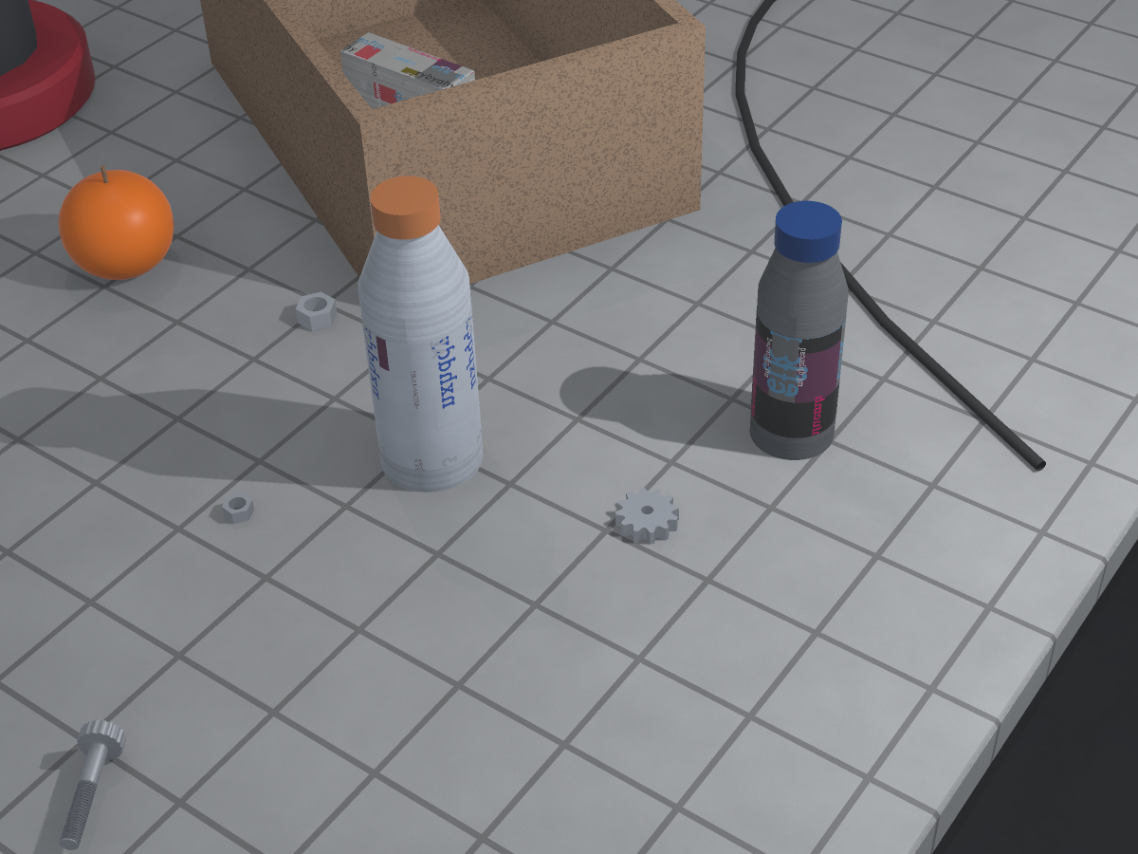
Prompt: How long would a straight line from the nut at (237,503) to the bottle at (799,334) be?
1) 28.2 centimeters
2) 9.8 centimeters
3) 16.6 centimeters
Response: 1)

Prompt: What's the depth to the nut at (237,503)?
1) 156.6 centimeters
2) 85.9 centimeters
Response: 2)

Prompt: So how far away from us is the bolt at (98,751) in this picture?
1) 73.6 centimeters
2) 50.9 centimeters
Response: 1)

